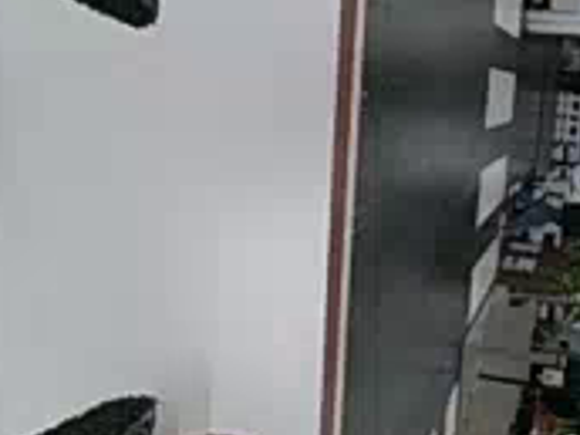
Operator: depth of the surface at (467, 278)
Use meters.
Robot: I'd estimate 6.401 m.
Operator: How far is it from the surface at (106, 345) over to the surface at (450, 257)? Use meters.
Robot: Around 5.383 m, point to point.
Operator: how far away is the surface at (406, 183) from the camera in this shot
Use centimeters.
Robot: Approximately 413.6 cm.
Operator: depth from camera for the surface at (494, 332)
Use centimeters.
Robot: The surface at (494, 332) sits about 754.7 cm away.
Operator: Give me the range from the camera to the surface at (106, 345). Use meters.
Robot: I'd estimate 0.323 m.
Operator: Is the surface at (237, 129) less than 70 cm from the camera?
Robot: yes
